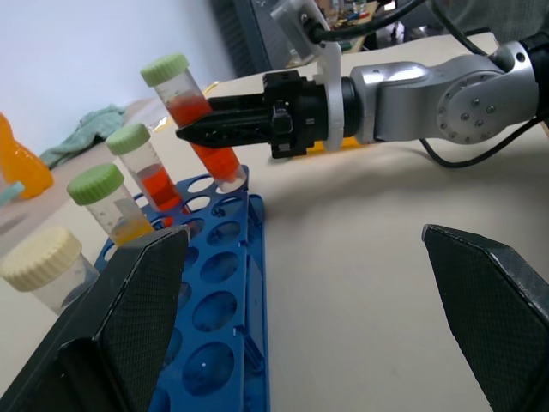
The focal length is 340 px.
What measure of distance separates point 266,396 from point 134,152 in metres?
0.21

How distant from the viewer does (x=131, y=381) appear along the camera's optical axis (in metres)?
0.06

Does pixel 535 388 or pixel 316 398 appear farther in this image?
pixel 316 398

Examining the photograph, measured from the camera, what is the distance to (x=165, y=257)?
84mm

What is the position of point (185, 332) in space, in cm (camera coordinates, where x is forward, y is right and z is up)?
(18.5, -5.0, -6.9)

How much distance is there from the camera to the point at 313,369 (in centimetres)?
19.6

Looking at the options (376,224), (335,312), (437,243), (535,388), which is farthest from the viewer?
(376,224)

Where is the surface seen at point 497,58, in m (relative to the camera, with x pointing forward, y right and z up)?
(0.245, 0.160, 0.109)

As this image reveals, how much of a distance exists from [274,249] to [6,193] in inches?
16.73

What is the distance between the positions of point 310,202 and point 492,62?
0.589 ft

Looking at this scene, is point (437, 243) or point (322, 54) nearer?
point (437, 243)

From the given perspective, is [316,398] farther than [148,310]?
Yes

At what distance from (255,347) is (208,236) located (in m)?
0.10

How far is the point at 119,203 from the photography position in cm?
22.8

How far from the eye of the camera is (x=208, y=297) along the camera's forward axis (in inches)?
8.07

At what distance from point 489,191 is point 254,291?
0.20 m

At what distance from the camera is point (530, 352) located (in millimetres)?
60

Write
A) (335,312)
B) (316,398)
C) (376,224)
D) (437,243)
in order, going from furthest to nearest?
(376,224) > (335,312) > (316,398) > (437,243)

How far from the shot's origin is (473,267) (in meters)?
0.08

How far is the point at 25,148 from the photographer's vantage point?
1.900 ft

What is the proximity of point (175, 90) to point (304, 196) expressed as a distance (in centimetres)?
15.5

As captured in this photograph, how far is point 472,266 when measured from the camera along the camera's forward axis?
0.255ft

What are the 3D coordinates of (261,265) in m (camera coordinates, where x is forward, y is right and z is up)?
(0.269, -0.013, -0.046)
